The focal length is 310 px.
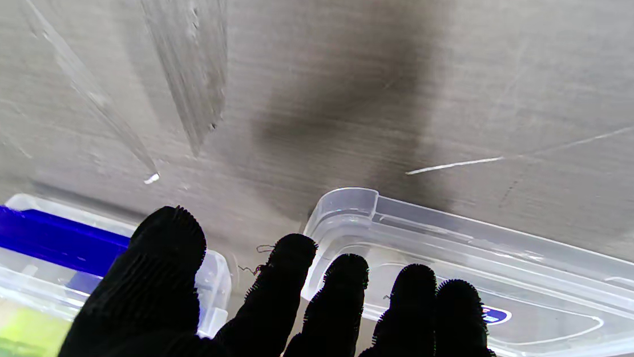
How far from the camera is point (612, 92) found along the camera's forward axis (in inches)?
3.55

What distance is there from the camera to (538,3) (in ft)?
0.25

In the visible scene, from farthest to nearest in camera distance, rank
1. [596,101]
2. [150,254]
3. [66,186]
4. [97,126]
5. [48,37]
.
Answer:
[66,186] → [97,126] → [48,37] → [596,101] → [150,254]

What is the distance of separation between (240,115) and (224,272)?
176 mm

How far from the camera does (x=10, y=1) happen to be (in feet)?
0.34

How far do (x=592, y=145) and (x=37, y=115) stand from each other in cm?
24.1

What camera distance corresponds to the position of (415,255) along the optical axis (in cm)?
14.0

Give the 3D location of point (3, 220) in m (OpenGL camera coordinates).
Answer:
(-0.219, -0.029, -0.203)

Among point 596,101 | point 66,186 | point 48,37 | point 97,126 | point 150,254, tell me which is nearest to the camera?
point 150,254

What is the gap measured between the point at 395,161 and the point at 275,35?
0.07 metres

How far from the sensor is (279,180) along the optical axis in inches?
6.10

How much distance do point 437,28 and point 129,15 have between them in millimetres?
96

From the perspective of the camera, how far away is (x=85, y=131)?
0.16 m

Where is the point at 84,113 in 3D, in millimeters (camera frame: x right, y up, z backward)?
(-113, 32, -146)

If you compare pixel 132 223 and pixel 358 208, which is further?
pixel 132 223

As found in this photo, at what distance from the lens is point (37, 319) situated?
1.835 ft

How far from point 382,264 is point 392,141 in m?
0.06

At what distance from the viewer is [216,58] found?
10.7 centimetres

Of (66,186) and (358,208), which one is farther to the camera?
(66,186)

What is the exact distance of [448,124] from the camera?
0.358 feet

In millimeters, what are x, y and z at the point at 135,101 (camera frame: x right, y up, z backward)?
(-79, 33, -132)

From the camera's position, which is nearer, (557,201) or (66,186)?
(557,201)

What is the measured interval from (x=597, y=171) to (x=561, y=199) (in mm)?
17
